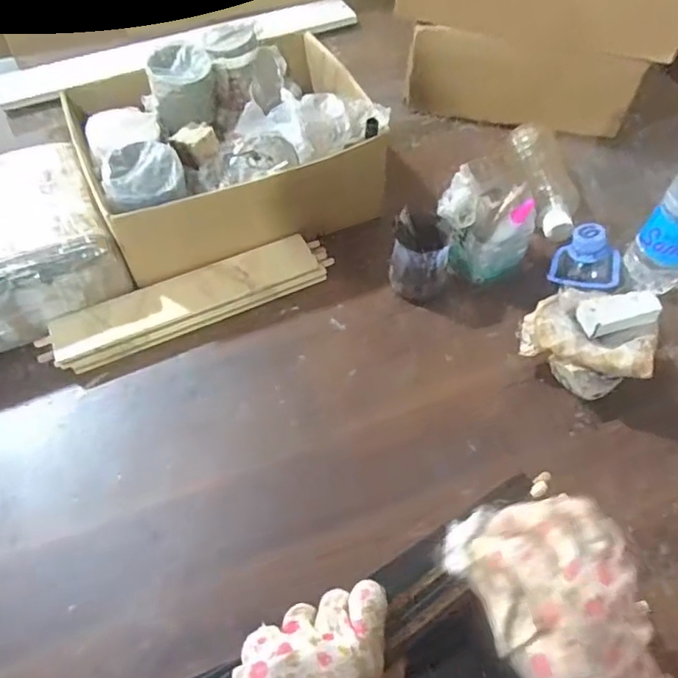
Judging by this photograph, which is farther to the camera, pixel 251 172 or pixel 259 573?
pixel 251 172

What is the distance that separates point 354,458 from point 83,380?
0.936 ft

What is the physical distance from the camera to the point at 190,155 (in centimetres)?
60.9

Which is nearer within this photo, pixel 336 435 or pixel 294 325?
pixel 336 435

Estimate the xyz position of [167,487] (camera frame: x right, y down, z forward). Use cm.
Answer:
(-15.8, 13.7, 51.5)

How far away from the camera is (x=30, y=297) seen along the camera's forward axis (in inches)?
21.52

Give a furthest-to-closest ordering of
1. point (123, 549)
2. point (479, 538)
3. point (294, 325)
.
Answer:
point (294, 325) → point (123, 549) → point (479, 538)

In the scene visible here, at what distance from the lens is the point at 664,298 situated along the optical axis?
62.4 cm

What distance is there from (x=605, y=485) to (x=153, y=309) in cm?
47.1

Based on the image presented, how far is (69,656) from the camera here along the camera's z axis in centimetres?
42.9

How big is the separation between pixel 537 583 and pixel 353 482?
253mm

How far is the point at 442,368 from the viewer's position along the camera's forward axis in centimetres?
57.5

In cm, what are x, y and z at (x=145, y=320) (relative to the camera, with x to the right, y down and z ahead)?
(-20.3, -1.9, 58.7)

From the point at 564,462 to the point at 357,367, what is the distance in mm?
216

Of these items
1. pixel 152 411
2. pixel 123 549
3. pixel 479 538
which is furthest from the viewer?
pixel 152 411

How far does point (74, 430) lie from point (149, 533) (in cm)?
12.8

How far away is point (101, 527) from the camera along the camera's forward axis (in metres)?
0.483

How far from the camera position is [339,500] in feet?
1.736

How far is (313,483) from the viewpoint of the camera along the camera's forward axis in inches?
21.15

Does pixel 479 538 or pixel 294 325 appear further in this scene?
pixel 294 325

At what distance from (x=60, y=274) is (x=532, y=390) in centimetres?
47.7

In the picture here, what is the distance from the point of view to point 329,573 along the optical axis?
49.7 centimetres

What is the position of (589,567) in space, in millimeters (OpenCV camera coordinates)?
(135, 123, 301)
